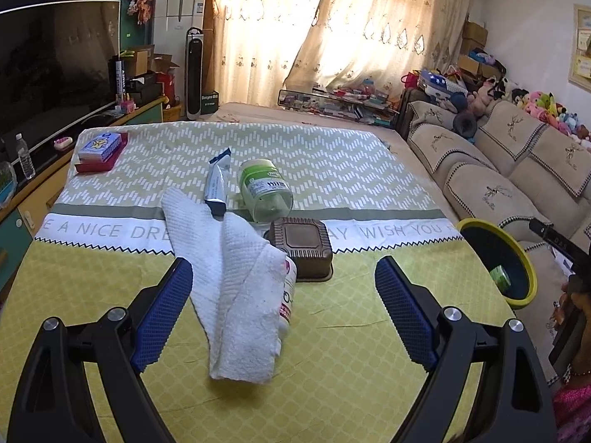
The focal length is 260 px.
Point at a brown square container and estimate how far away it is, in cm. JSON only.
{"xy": [302, 249], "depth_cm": 23.2}
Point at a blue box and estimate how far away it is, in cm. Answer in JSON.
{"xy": [101, 151], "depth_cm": 33.1}
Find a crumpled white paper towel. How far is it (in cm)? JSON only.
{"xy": [236, 295], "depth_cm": 17.0}
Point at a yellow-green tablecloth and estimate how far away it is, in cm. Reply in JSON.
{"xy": [346, 337], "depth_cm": 18.9}
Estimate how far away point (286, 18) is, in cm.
224.3
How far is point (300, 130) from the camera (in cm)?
48.2
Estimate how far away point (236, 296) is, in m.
0.169
